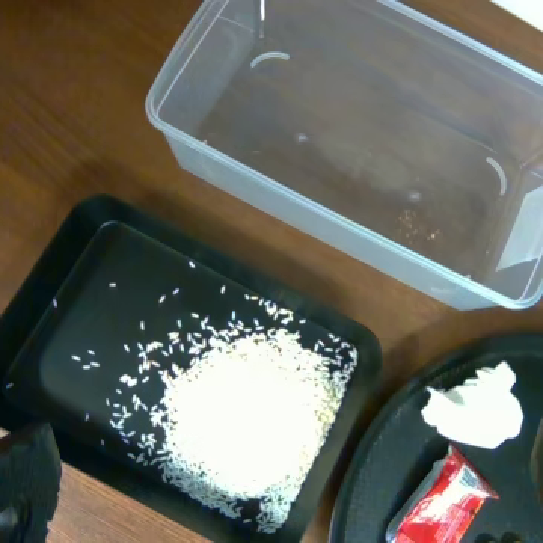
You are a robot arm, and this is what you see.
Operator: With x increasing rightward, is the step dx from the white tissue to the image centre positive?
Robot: no
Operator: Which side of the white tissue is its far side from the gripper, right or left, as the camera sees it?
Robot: right
